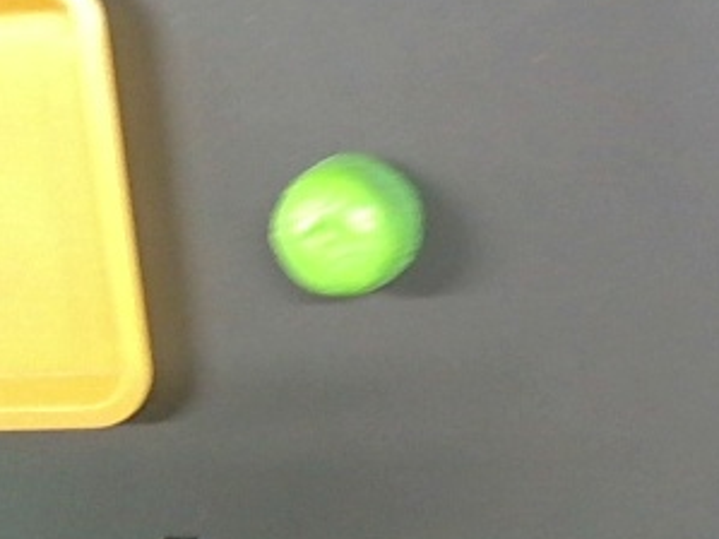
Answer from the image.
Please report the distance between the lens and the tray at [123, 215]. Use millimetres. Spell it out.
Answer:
Five hundred fifty millimetres.
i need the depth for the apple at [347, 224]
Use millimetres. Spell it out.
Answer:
Four hundred eighty-one millimetres.
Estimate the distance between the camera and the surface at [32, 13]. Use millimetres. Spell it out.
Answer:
Five hundred sixty-eight millimetres.
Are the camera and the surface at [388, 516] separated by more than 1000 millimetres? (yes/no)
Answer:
No.
